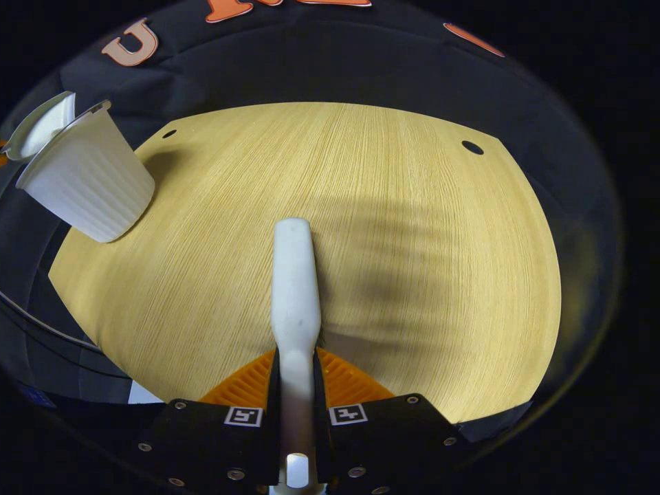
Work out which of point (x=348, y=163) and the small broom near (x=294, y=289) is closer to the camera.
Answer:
small broom near (x=294, y=289)
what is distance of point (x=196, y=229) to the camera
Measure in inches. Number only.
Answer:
8.0
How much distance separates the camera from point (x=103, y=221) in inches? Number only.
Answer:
6.6
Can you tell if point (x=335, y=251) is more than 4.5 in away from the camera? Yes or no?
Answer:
Yes
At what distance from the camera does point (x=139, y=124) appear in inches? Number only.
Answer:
16.0
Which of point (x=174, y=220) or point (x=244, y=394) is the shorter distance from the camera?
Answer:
point (x=244, y=394)
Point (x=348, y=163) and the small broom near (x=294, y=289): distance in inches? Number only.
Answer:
7.3
